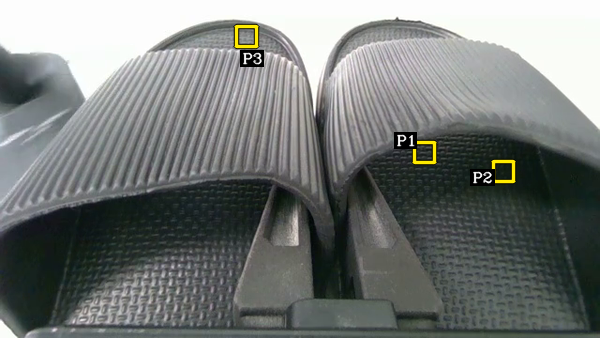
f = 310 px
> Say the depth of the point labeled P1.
approx. 10.9 centimeters
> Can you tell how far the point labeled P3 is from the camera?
approx. 13.0 centimeters
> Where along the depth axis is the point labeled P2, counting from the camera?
approx. 10.9 centimeters
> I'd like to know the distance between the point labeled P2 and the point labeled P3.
approx. 11.4 centimeters
